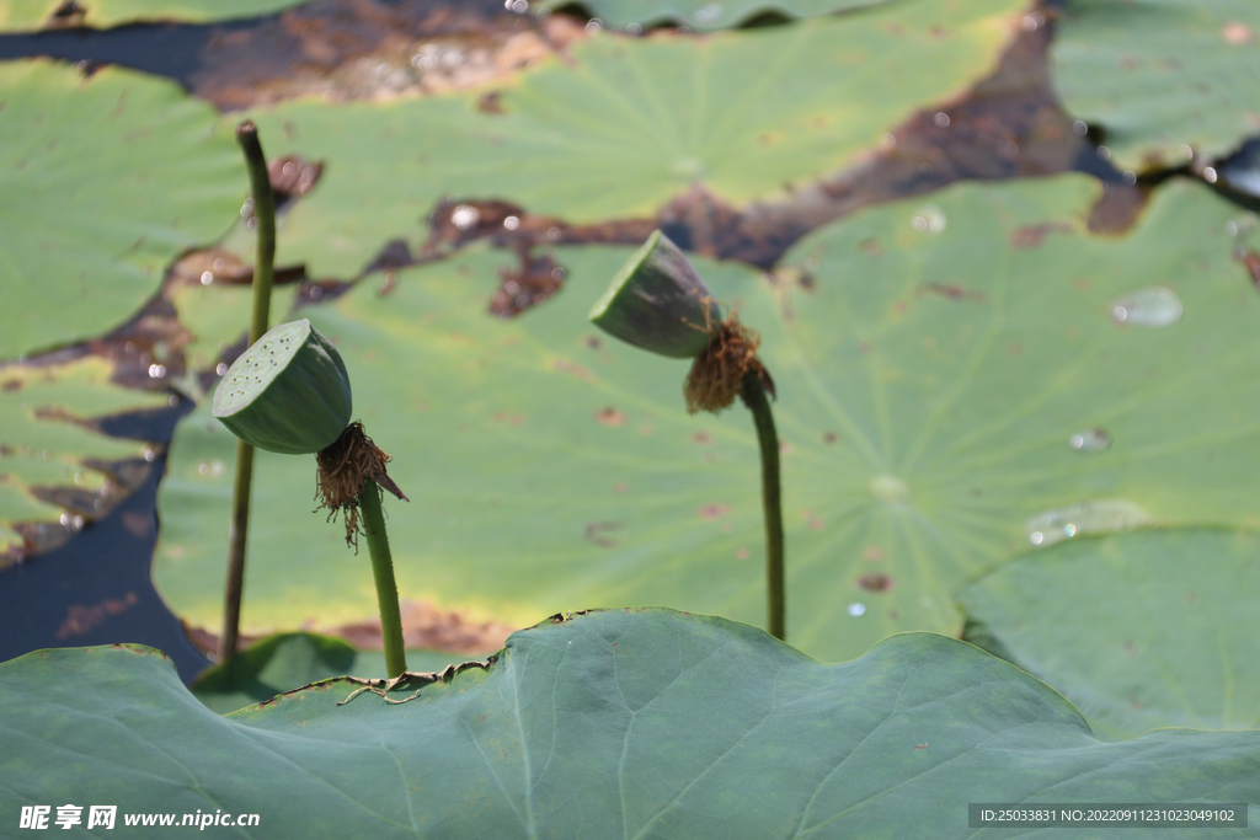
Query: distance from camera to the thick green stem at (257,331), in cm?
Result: That's 77.6 cm.
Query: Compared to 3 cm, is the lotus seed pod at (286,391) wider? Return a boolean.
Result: true
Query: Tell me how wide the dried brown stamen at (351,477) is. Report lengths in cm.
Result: Around 5.2 cm, I'd say.
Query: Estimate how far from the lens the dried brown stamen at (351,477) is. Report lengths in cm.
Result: 65.9 cm.
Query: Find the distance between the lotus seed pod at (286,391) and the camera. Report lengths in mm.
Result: Around 611 mm.
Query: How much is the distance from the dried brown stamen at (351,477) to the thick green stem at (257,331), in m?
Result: ~0.167 m
